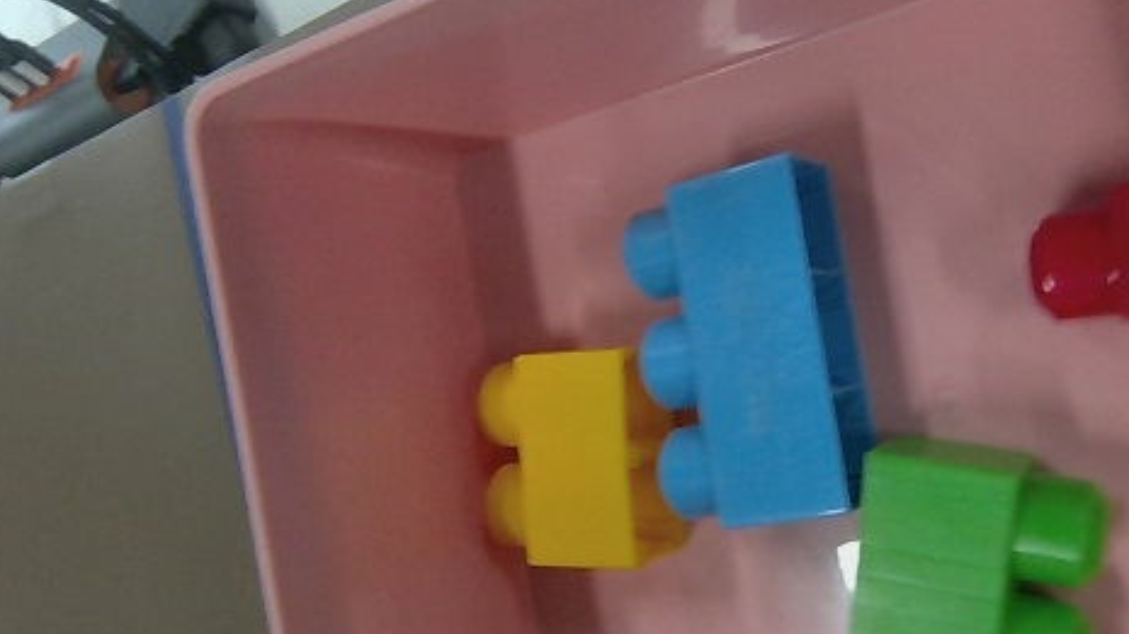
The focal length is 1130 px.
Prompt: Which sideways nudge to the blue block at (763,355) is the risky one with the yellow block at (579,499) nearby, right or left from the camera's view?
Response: left

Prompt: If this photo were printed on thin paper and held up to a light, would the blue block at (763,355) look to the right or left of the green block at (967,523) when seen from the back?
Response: right

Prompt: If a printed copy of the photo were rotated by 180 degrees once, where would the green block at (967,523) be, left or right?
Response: left

